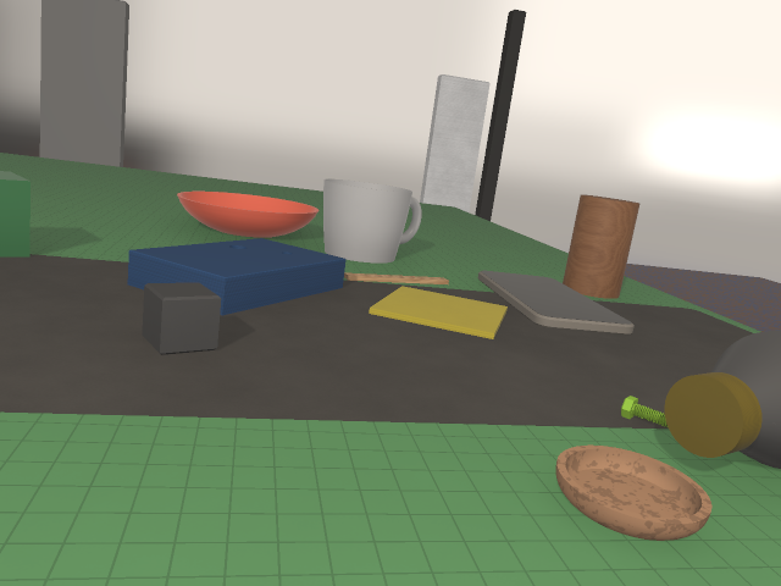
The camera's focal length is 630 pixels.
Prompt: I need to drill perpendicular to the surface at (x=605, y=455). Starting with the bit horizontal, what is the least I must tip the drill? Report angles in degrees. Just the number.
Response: 13

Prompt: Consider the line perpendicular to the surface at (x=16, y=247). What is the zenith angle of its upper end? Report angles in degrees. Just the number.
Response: 90

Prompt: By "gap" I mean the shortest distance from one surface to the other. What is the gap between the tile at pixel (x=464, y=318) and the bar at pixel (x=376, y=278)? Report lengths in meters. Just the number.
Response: 0.031

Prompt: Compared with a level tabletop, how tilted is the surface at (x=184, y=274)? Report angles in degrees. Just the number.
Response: 89

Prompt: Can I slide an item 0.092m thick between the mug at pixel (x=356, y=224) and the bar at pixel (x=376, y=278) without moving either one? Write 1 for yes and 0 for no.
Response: 0

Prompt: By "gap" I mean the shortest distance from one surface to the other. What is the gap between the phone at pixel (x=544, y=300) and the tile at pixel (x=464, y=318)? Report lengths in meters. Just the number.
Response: 0.010

